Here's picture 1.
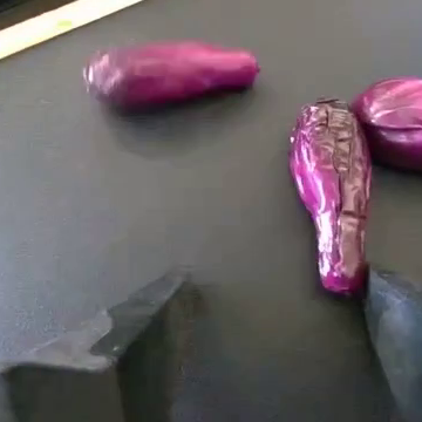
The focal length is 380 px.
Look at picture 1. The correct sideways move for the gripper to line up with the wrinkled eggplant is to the right.
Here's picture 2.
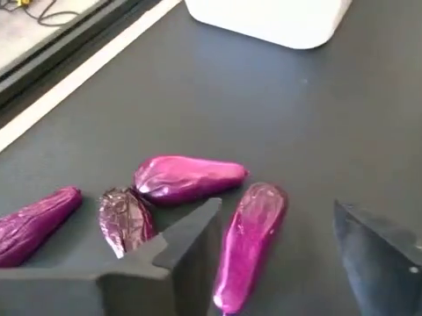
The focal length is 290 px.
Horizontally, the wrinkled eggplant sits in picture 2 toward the left.
